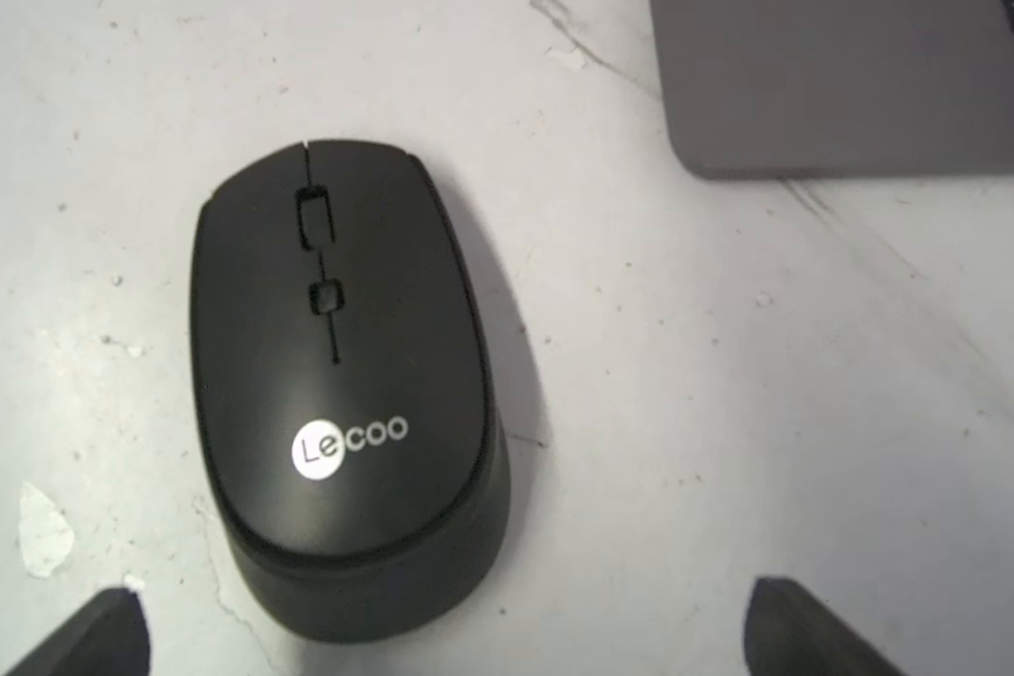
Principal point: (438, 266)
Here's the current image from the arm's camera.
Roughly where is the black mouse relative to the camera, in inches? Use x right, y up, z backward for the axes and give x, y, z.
(-0.7, -0.9, -4.7)
